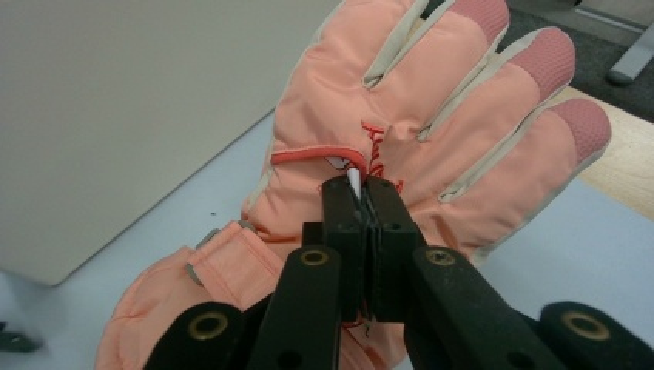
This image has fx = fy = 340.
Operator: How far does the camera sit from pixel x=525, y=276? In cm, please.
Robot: approx. 18.9cm
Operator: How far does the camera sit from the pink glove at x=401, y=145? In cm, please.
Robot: approx. 12.2cm
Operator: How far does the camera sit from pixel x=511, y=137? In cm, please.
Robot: approx. 11.5cm
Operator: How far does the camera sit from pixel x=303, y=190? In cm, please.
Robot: approx. 11.9cm
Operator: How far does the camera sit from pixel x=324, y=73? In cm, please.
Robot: approx. 11.4cm
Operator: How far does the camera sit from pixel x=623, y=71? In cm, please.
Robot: approx. 105.8cm
